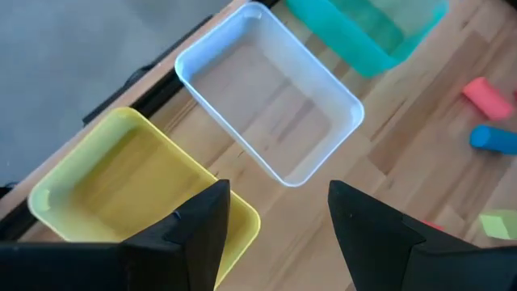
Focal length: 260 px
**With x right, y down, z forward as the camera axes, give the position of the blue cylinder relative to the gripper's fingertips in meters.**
0.298, -0.032, 0.237

